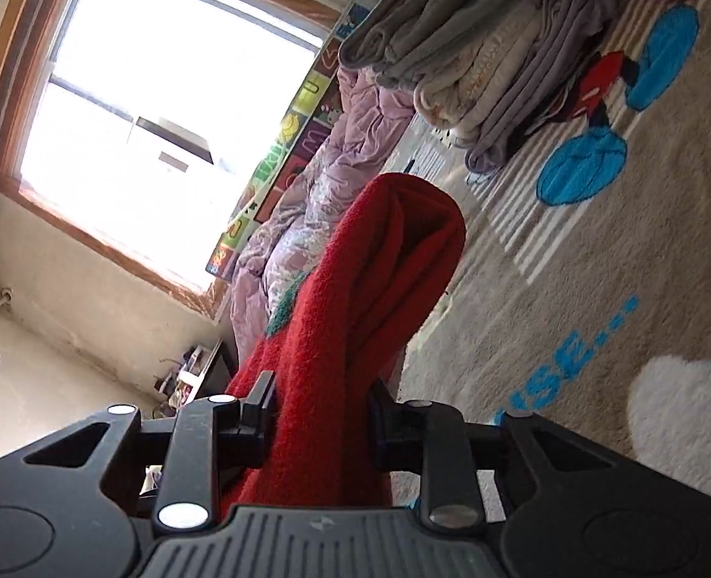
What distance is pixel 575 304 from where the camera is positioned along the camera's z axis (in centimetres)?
25.2

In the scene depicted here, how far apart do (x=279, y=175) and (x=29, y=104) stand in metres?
1.443

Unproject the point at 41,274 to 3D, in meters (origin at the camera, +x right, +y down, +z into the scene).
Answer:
(-1.798, -0.072, 2.218)

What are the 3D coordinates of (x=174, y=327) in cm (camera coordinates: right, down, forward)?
(-94.8, 20.6, 230.2)

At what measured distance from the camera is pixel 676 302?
0.177 m

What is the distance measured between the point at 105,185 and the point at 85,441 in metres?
2.388

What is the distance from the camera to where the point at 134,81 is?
1862 mm

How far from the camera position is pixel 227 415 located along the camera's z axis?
9.6 cm

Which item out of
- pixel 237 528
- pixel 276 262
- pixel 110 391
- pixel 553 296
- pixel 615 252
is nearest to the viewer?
pixel 237 528

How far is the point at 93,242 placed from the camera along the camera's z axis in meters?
2.106

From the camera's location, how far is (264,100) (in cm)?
190.7

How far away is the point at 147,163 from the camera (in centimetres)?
201.9

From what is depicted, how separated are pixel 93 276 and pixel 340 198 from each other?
1.506 metres

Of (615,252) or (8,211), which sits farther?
(8,211)

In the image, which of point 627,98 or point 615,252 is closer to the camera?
point 615,252

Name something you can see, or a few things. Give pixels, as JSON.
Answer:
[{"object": "window", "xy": [152, 102]}]

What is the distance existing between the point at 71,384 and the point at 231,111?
1.748 metres

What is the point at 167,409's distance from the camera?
2.242 meters
